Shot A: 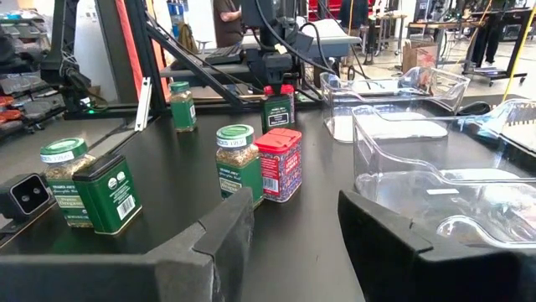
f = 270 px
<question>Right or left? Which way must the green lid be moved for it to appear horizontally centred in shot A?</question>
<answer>right</answer>
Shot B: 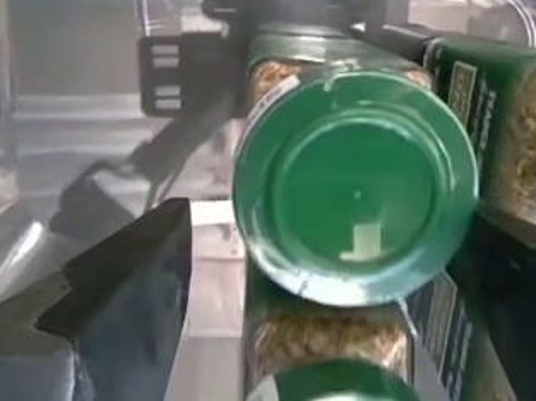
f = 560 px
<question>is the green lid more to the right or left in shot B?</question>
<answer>right</answer>
